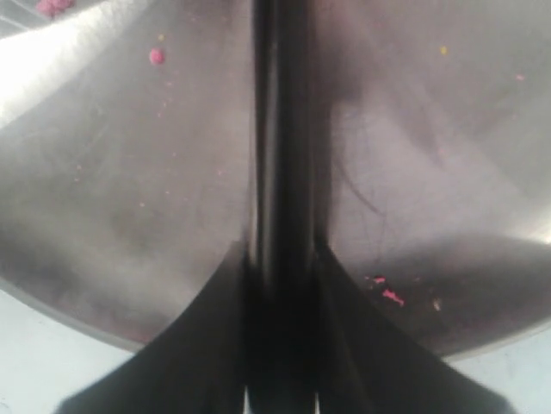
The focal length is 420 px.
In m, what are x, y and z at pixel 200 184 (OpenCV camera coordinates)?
(-0.019, -0.001, 0.107)

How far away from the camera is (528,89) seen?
94 mm

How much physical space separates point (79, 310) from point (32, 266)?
0.056ft

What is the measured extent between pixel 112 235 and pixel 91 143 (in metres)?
0.024

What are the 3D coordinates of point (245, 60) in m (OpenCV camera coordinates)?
(-0.007, -0.030, 0.100)

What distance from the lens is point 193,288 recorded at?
0.366ft

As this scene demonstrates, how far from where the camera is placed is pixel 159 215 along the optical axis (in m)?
0.107

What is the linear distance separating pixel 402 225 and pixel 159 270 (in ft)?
0.204

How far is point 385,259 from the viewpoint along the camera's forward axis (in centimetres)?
10.7

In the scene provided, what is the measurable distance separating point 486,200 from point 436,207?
0.011m

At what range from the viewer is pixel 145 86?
10.2 cm

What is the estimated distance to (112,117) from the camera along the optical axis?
105 millimetres

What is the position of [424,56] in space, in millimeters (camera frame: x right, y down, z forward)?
(33, -29, 95)

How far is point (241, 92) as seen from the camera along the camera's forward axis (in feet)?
0.334

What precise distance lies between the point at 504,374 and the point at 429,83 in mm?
79

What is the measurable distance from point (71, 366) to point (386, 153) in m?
0.108

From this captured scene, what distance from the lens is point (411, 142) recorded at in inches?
3.91

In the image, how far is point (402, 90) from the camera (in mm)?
97
